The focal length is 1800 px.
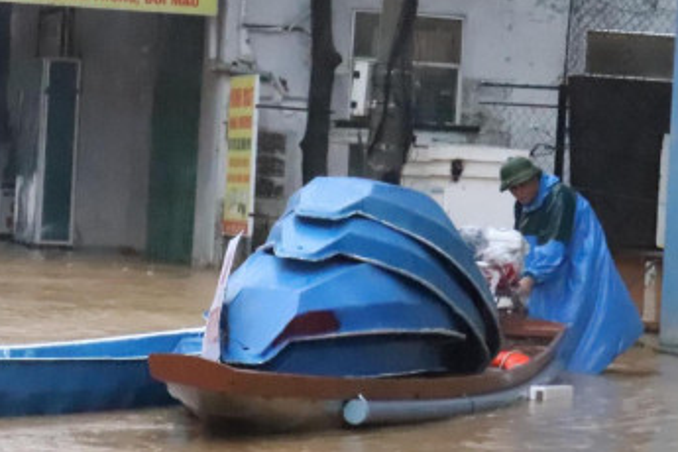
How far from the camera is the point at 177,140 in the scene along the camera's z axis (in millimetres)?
22382

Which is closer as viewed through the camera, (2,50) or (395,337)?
(395,337)

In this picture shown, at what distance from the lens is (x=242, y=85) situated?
64.2ft

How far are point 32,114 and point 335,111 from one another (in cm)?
569

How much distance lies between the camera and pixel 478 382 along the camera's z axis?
9621mm

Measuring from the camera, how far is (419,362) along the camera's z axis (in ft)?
31.4

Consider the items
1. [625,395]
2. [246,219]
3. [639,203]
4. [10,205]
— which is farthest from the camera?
[10,205]

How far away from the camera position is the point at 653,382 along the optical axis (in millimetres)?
11696

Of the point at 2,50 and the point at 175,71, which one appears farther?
the point at 2,50

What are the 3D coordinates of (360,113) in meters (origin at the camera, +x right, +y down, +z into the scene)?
(0.19, -1.00, 15.86)

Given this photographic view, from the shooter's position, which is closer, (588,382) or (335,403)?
(335,403)

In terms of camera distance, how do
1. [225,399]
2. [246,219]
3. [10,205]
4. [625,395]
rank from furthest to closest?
[10,205]
[246,219]
[625,395]
[225,399]

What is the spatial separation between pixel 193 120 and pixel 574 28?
474 centimetres

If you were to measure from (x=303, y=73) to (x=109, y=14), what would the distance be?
4267 millimetres

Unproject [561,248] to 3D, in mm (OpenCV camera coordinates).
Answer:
(1437, 146, 11623)

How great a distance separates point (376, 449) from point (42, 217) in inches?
604

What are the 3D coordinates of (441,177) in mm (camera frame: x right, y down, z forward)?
(937, -441, 16469)

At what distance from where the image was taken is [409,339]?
9.42m

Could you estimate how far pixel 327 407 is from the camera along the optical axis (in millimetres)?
8858

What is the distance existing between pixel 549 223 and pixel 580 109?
4.23 metres

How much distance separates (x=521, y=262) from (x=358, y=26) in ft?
32.1

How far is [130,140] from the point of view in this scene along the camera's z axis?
2376 centimetres

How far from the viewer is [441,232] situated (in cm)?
968
